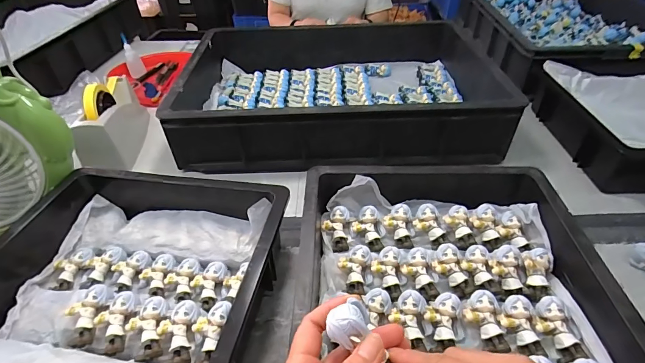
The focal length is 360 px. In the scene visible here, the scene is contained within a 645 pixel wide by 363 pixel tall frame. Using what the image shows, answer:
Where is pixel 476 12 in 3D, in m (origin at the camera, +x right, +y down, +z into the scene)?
(0.428, -0.470, 0.990)

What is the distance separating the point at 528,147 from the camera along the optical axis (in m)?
0.647

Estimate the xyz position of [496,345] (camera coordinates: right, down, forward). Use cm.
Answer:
(17.3, 16.3, 35.4)

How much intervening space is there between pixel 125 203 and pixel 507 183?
536 mm

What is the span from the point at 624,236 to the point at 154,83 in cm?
93.9

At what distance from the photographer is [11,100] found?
407 millimetres

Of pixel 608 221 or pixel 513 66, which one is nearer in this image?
pixel 608 221

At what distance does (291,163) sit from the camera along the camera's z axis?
1.997 ft

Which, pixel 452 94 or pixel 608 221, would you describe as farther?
pixel 452 94

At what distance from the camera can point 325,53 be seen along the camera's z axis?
880mm

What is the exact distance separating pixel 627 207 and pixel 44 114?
2.647 feet

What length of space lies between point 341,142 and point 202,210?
24.3 cm

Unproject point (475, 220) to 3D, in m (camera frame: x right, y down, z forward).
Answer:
(0.198, 0.050, 0.461)

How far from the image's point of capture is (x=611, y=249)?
0.479 metres

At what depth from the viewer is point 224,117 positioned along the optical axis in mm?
543

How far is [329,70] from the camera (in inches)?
33.27

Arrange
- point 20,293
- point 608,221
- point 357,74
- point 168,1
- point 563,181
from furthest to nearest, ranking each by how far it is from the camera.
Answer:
1. point 168,1
2. point 357,74
3. point 563,181
4. point 608,221
5. point 20,293

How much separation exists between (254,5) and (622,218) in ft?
6.811

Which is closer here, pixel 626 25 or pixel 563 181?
pixel 563 181

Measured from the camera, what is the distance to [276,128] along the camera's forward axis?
0.565 metres

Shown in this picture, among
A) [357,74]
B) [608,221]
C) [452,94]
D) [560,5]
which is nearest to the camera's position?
[608,221]

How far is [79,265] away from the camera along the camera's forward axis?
1.471 feet

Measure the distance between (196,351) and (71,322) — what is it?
141 mm
